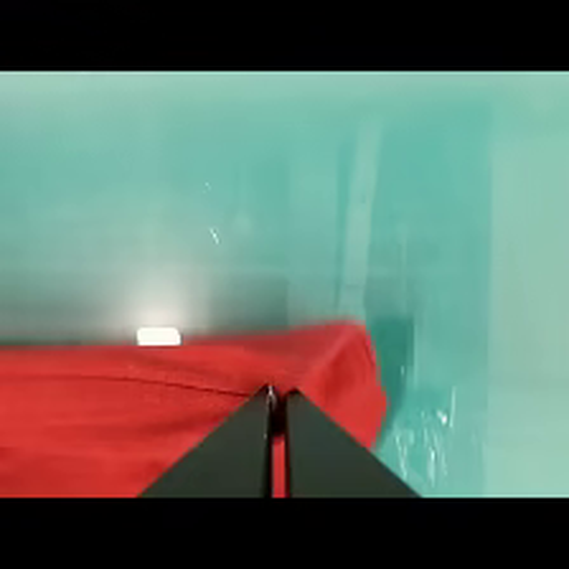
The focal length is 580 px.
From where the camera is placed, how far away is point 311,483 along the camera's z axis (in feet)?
0.376

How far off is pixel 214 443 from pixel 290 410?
0.029 metres

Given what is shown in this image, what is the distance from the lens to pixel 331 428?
0.450ft

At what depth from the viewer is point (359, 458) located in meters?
0.120

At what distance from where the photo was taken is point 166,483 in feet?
0.355

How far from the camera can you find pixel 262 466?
118 millimetres

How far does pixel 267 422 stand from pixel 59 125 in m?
0.296

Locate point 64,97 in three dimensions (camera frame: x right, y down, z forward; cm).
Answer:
(-11.4, -13.8, 36.7)

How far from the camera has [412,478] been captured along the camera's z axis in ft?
1.053

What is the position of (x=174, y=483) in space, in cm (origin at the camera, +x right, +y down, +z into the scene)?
(-1.3, 3.1, 10.8)

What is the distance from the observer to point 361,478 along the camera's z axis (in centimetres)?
11.1

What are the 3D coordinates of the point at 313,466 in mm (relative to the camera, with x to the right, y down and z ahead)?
(14, 31, 119)

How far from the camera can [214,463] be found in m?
0.117

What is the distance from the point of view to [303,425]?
0.455 feet
